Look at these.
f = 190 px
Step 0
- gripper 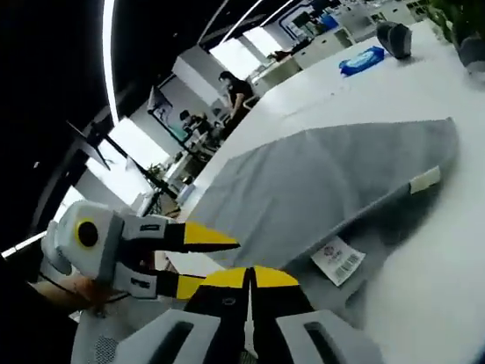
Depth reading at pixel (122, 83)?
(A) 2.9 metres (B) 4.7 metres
A

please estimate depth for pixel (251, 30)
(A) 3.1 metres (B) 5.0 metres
B

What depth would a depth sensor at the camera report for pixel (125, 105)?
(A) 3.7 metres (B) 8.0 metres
A

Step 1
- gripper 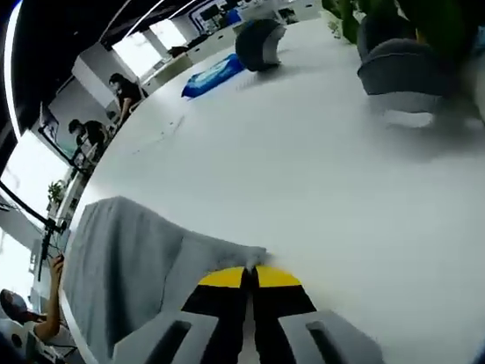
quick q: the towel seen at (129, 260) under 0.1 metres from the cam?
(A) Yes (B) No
B

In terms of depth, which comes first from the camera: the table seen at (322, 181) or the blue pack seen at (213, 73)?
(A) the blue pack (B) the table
B

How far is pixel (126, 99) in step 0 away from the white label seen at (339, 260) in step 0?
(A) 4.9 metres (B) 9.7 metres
A

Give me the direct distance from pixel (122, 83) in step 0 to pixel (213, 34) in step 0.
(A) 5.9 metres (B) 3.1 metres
B

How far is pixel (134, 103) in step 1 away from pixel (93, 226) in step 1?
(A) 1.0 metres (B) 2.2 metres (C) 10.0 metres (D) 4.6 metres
B

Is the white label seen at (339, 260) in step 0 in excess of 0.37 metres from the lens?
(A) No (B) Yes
A

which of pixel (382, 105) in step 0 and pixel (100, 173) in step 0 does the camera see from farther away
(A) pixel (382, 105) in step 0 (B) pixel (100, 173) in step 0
B

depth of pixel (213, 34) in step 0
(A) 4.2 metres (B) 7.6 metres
A

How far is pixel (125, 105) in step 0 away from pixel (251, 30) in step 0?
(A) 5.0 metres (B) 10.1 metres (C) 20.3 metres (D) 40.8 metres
A

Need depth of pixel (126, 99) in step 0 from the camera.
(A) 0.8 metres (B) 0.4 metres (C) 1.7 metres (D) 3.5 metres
D

